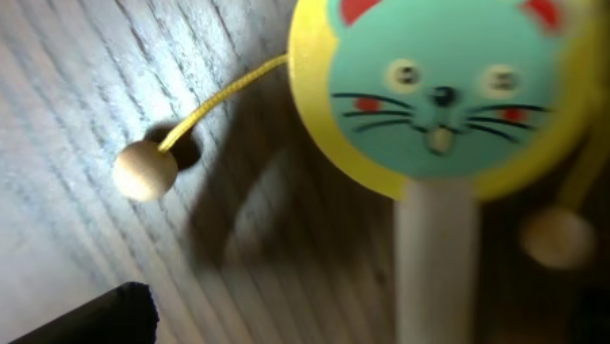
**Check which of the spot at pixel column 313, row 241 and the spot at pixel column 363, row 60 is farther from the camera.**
The spot at pixel column 313, row 241.

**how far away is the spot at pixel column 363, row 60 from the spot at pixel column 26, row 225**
Roughly 3.7 inches.

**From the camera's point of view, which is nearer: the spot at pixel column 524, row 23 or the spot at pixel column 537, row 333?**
The spot at pixel column 524, row 23.

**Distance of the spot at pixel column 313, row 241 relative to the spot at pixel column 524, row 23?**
Roughly 2.5 inches.

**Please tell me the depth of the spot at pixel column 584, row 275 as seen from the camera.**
Roughly 3.7 inches.

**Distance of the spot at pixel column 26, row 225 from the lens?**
Roughly 4.5 inches.

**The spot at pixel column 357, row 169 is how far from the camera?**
Roughly 3.2 inches.

